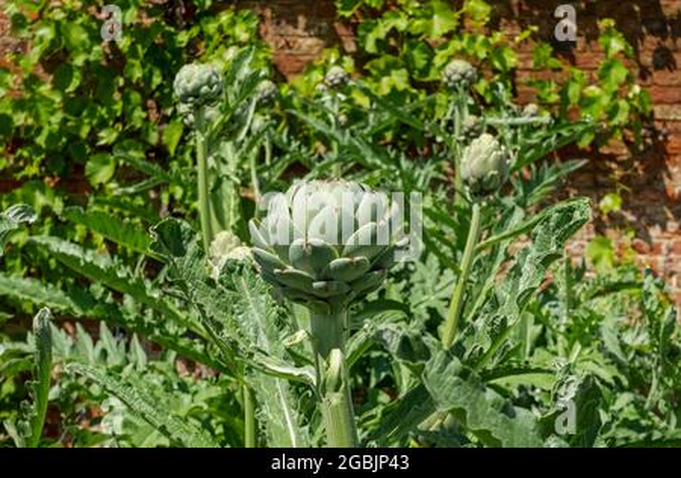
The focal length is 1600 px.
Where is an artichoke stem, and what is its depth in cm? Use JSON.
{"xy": [462, 279], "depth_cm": 166.2}
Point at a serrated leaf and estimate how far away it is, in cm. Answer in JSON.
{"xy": [108, 274], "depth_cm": 162.6}
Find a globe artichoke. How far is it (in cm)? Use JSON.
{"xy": [327, 242], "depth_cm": 124.8}
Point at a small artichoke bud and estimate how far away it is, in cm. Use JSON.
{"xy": [485, 165], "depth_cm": 174.9}
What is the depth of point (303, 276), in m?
1.25
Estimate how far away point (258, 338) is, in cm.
135.2
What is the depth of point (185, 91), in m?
1.83
